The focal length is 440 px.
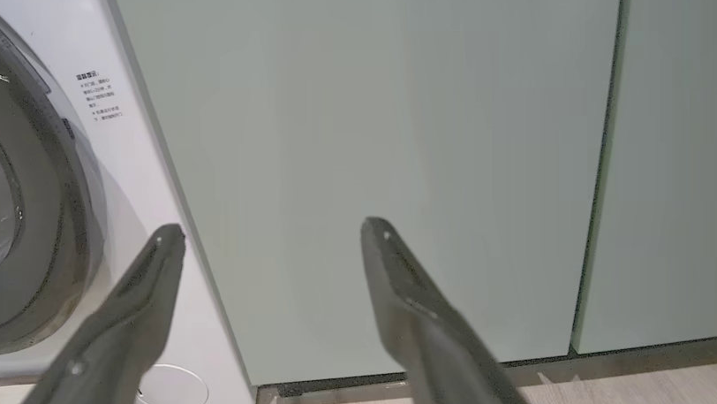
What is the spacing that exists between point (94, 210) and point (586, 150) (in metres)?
0.506

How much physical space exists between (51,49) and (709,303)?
2.555 feet

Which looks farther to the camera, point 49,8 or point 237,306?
point 237,306

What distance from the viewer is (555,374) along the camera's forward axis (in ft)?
2.299

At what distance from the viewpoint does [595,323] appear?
0.595 meters

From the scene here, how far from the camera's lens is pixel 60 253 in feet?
1.340

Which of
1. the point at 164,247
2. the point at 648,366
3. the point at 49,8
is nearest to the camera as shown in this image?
the point at 164,247

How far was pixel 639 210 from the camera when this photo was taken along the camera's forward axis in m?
0.505

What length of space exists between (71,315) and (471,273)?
493mm

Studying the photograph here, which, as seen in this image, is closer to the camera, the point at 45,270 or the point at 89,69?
the point at 89,69

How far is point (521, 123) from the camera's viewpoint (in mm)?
436

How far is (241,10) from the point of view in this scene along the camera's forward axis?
345 mm

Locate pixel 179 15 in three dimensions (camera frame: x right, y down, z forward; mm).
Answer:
(-150, -158, 338)

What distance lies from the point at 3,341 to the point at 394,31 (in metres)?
0.576

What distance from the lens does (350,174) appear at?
17.35 inches

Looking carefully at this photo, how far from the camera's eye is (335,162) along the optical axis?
43.2 centimetres

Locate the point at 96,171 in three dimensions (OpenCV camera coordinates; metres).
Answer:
(-0.269, -0.030, 0.406)

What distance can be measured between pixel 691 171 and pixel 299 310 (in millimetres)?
435

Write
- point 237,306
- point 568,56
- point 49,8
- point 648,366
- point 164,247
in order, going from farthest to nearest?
point 648,366
point 237,306
point 568,56
point 49,8
point 164,247

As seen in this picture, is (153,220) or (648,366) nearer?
(153,220)

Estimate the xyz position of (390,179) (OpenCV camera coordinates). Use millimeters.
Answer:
(31, -22, 450)

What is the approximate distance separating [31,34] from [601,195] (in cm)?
57.6

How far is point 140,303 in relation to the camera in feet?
0.259
